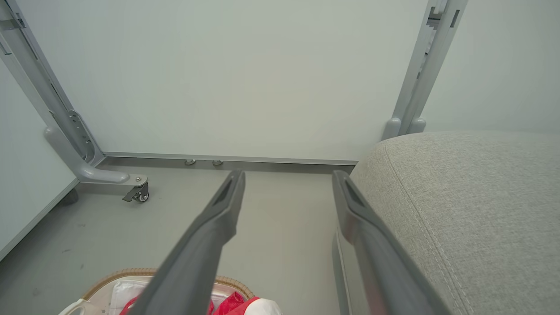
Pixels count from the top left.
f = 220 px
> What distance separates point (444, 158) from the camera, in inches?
Close to 11 in.
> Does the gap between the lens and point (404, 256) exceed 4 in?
No.
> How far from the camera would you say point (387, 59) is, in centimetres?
Depth: 52 cm.
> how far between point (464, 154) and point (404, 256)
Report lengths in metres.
Looks like 0.31 m.
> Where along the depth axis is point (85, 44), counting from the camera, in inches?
Looks like 21 in.
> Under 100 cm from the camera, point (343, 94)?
Yes.
